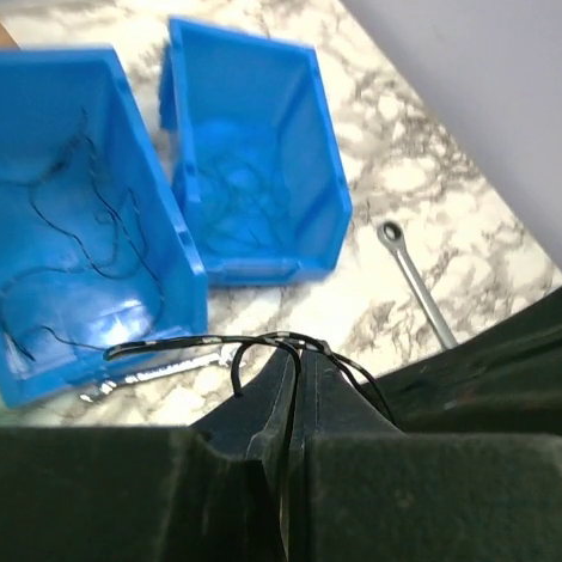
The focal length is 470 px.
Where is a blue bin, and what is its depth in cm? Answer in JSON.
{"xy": [260, 184], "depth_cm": 54.0}
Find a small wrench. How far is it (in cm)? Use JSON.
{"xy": [220, 358], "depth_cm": 44.8}
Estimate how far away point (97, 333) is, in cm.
40.4
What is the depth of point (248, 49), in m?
0.474
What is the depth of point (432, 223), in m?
0.642
